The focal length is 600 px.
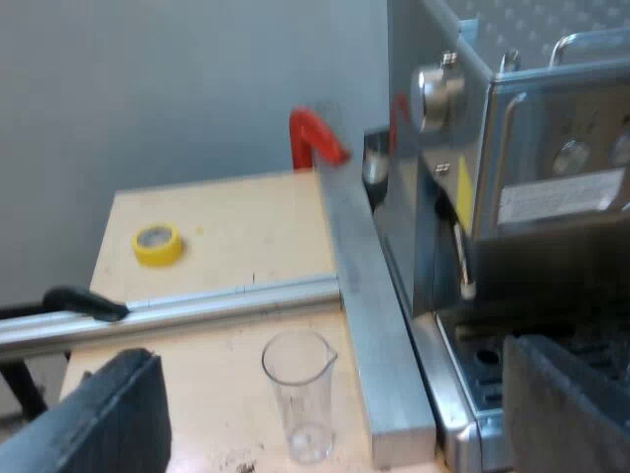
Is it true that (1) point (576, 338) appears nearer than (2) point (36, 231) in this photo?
Yes

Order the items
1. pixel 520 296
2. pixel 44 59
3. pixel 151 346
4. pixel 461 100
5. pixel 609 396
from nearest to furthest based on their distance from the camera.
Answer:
pixel 609 396 < pixel 461 100 < pixel 520 296 < pixel 151 346 < pixel 44 59

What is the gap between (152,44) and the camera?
912 mm

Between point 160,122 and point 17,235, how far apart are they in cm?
34.1

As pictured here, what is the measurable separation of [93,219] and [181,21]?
0.385 metres

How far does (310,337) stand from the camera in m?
0.458

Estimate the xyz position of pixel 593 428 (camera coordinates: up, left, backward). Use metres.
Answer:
(-0.028, -0.040, -0.086)

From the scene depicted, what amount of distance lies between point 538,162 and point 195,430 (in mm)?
374

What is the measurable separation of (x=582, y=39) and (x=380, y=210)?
0.389 m

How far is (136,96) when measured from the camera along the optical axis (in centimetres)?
95.3

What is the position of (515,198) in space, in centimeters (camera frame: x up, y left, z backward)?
(2.1, -10.9, -32.9)

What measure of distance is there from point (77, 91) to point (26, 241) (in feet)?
1.009

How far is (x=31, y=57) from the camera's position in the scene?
0.904 meters

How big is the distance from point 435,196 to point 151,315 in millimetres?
312

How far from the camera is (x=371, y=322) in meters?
0.546

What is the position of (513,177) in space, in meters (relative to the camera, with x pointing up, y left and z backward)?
(0.031, -0.105, -0.319)

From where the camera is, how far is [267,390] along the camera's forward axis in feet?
1.834

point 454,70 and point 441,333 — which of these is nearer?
point 454,70

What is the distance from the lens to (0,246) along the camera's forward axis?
1.083 meters

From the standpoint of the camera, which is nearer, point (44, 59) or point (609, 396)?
point (609, 396)

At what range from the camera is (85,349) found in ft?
2.018

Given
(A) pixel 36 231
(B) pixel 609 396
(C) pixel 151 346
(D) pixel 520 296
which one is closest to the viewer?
(B) pixel 609 396

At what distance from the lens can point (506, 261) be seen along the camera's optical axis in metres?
0.518
